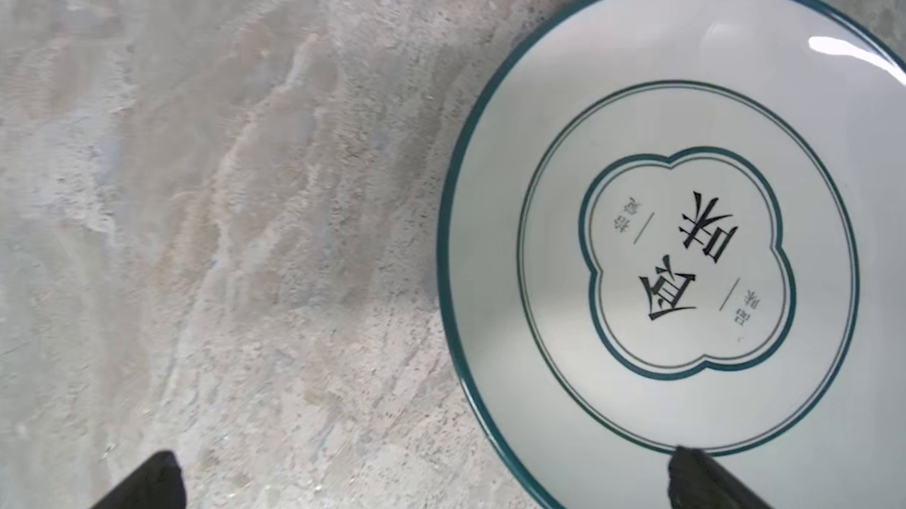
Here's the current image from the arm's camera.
Q1. From the teal-rimmed plate at (x=718, y=266), is the gripper toward the left or right edge of the image?
A1. left

Q2. Does a forward translation of 20 cm leave the gripper's fingertips short of the point level with the teal-rimmed plate at (x=718, y=266)? Answer yes or no.
A2. no

